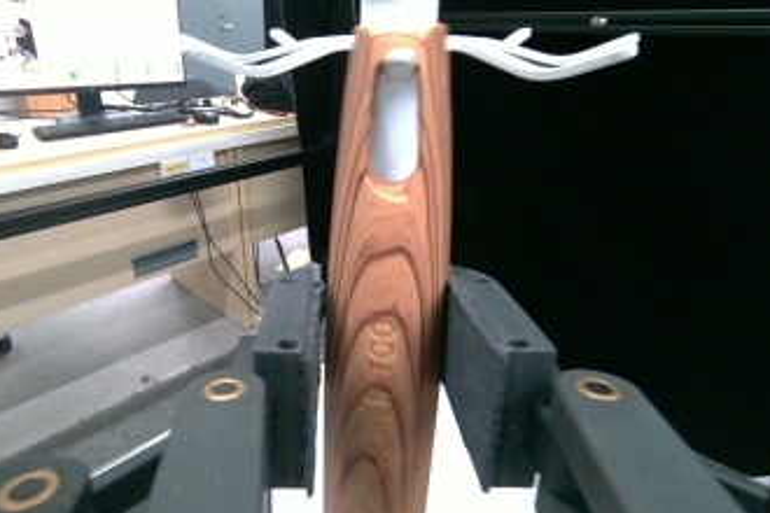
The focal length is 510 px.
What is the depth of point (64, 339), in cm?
190.5
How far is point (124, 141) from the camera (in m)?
1.44
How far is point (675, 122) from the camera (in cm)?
93.9
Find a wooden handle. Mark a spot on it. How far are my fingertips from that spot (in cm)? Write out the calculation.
Where the fingertips would meet: at (370, 313), depth ≈ 11.4 cm
Wooden handle: at (390, 227), depth ≈ 9.4 cm
Forward = object depth - fingertip depth = 9.4 - 11.4 = -2.0 cm
Right of the fingertips ≈ 0.2 cm
Down from the fingertips ≈ -1.7 cm
Distance = √(forward² + right² + down²) = √((-2.0)² + 0.2² + (-1.7)²) = 2.6 cm
